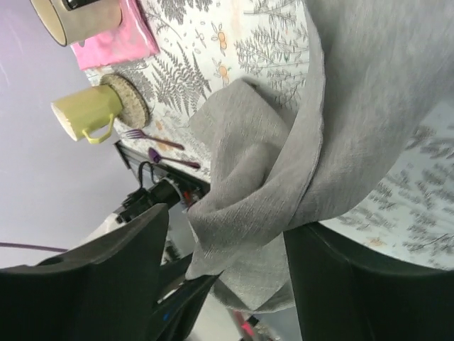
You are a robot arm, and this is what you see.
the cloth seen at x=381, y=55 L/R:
right
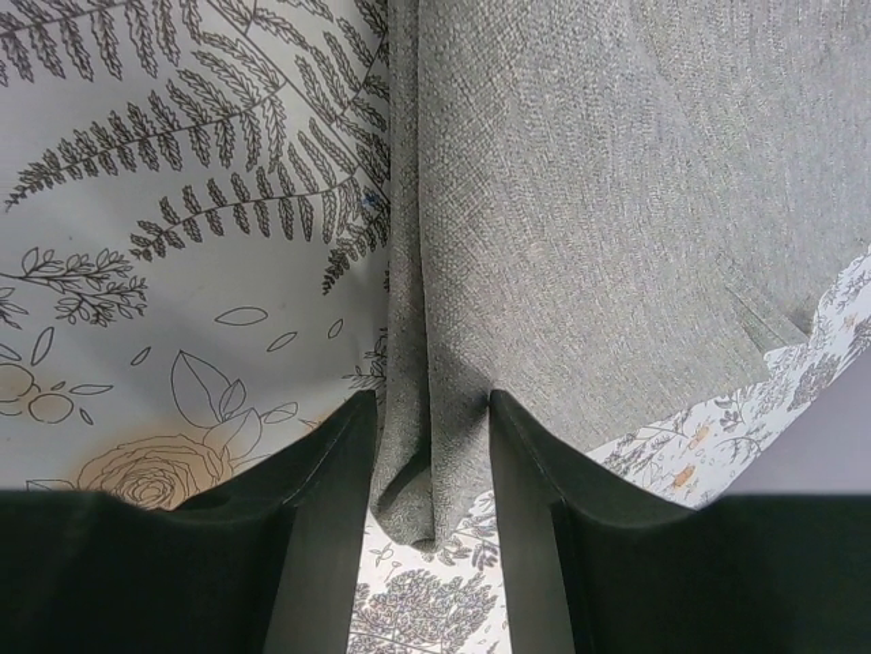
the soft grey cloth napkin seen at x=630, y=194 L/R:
right
